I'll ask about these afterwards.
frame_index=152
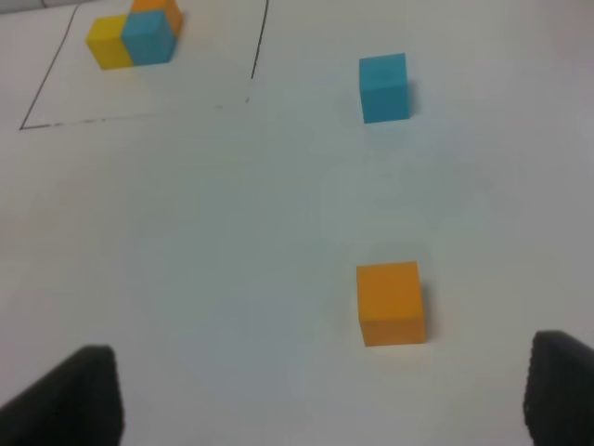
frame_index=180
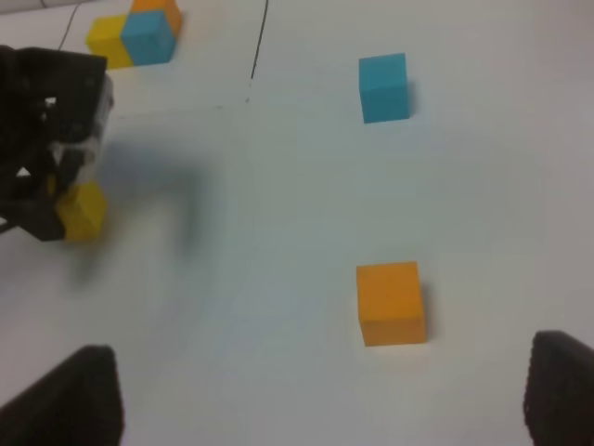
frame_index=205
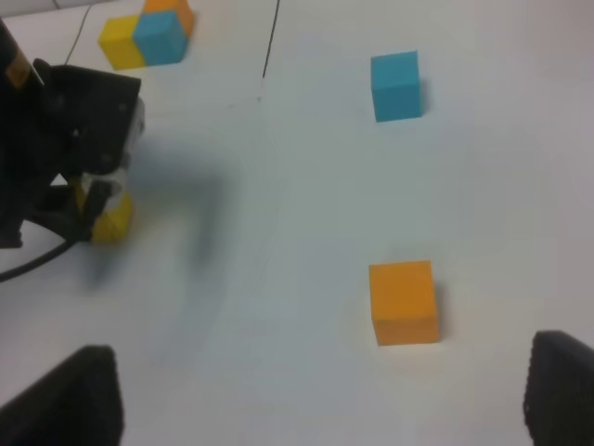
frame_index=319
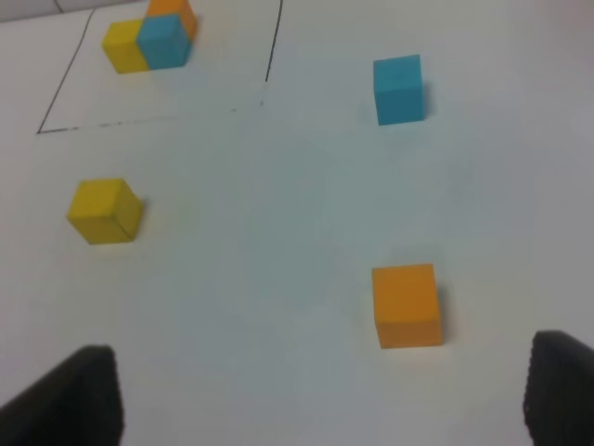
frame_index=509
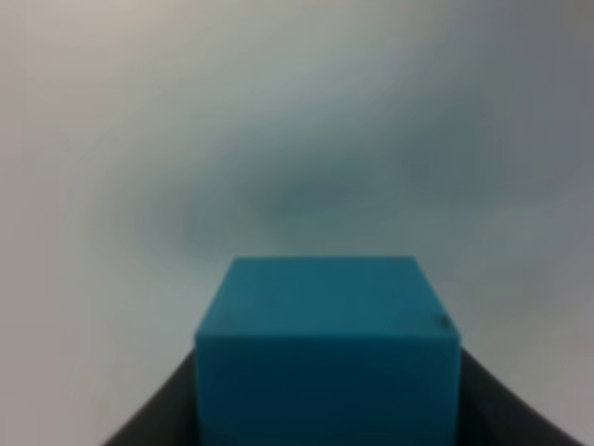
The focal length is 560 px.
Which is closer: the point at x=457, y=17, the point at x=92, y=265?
The point at x=457, y=17

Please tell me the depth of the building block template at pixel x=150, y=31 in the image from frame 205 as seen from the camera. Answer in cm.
60.3 centimetres

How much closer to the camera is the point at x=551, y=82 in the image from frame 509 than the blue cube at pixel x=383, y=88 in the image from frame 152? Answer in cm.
32.9 centimetres

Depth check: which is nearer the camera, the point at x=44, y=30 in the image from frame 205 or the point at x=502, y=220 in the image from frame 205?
The point at x=502, y=220 in the image from frame 205

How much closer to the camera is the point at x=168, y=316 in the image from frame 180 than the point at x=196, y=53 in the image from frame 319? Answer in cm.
21.9 centimetres

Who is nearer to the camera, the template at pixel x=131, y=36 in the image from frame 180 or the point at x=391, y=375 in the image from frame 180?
The point at x=391, y=375 in the image from frame 180

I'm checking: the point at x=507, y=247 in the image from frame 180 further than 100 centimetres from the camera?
No

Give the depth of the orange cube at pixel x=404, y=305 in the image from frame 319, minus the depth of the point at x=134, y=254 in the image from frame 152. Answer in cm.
-11.2 centimetres

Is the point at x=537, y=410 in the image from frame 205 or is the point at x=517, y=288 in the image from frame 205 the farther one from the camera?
The point at x=517, y=288 in the image from frame 205

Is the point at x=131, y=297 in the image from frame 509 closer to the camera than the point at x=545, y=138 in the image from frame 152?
Yes

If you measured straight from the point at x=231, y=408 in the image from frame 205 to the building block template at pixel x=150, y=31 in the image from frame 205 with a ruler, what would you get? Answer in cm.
41.8 centimetres

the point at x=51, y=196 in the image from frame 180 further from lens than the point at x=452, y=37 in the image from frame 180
No

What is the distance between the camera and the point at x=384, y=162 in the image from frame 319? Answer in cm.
47.4 centimetres

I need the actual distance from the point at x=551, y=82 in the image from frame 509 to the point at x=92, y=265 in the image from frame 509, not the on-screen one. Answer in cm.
13.1 centimetres

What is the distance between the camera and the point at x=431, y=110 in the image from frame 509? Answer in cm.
14.2 centimetres

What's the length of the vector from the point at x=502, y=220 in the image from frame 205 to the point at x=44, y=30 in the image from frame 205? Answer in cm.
63.6 centimetres

